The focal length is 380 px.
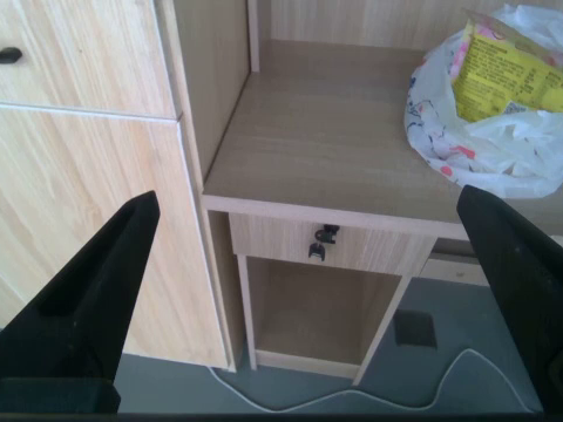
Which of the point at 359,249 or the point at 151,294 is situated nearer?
the point at 359,249

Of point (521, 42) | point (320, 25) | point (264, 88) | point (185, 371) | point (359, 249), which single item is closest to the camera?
point (521, 42)

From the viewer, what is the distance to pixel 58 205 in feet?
1.748

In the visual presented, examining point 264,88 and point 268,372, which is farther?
point 268,372

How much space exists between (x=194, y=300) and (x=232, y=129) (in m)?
0.310

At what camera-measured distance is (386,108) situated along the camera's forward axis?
2.004ft

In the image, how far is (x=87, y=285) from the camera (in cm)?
9.0

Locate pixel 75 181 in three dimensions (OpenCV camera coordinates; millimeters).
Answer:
(-269, -39, 493)

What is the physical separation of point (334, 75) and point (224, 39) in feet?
0.757

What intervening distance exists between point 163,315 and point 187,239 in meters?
0.260

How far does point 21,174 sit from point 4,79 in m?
0.144

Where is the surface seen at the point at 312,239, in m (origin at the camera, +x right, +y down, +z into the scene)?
(0.042, 0.040, 0.529)

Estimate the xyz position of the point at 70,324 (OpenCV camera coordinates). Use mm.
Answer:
(-44, 23, 78)

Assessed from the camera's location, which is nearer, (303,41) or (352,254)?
(352,254)

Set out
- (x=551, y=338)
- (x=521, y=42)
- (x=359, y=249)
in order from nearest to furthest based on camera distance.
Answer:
(x=551, y=338)
(x=521, y=42)
(x=359, y=249)

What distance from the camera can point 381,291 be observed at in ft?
2.455

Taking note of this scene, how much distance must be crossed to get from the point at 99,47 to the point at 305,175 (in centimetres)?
27.7

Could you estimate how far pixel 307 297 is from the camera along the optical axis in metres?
0.976

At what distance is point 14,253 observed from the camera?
2.110ft

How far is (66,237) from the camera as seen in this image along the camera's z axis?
587 millimetres

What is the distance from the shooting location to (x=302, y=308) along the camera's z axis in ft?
3.142

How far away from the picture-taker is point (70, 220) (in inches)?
21.89

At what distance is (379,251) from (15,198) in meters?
0.520
